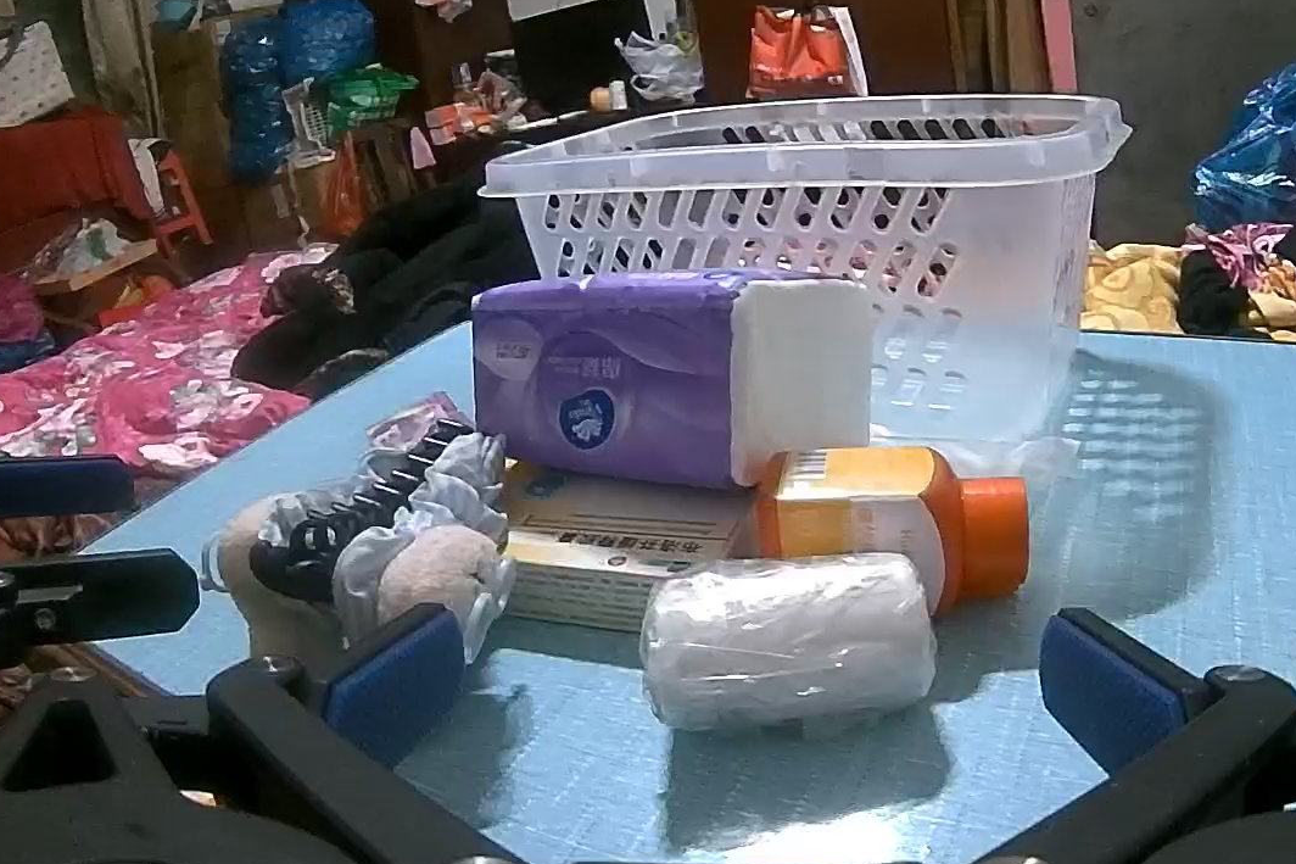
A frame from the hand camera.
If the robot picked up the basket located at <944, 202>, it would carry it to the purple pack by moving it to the left in the frame.
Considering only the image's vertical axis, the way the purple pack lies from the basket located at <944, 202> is down.
